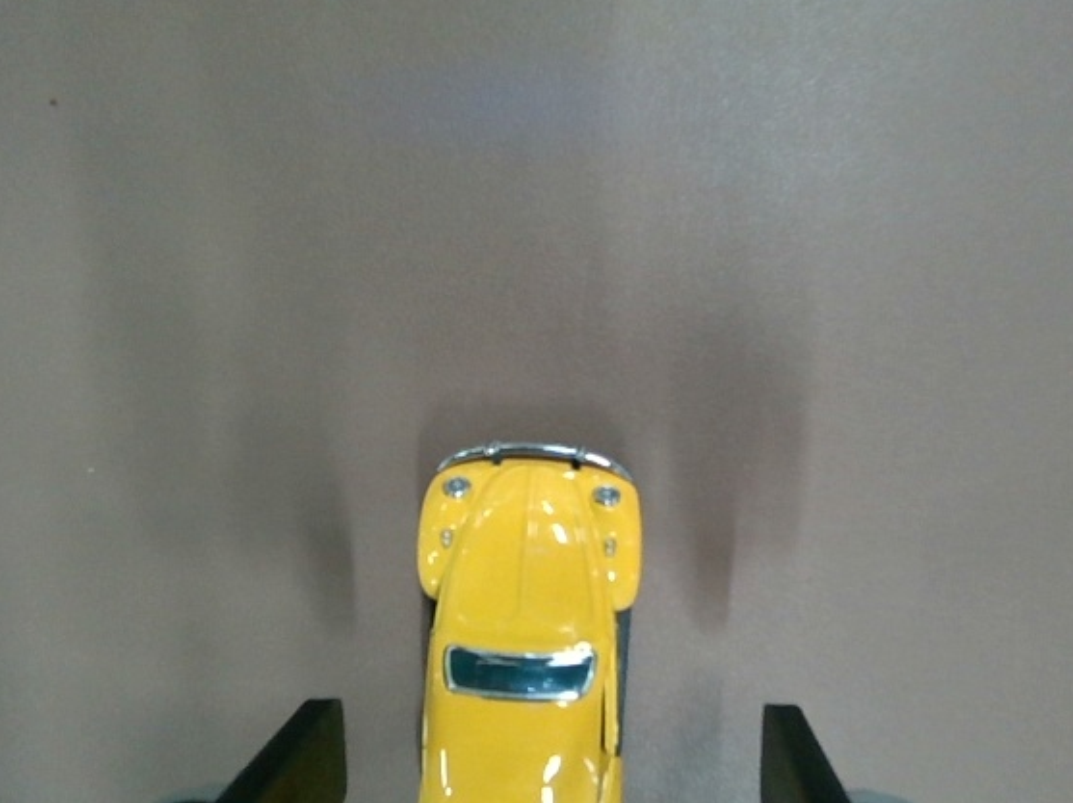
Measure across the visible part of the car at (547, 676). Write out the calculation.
True size ≈ 3.9 cm
Endpoints: (427, 676), (626, 677)
Apparent size = √((626 - 427)² + (677 - 676)²) = 199 px
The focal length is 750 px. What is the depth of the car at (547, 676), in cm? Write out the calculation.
Distance from the camera = focal length × true size / apparent size = 750 × 3.9 / 199 = 14.7 cm
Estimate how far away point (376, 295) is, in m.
0.161
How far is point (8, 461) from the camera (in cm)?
16.3
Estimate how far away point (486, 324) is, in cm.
16.2
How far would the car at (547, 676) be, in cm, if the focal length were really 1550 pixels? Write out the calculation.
Distance from the camera = focal length × true size / apparent size = 1550 × 3.9 / 199 = 30.4 cm
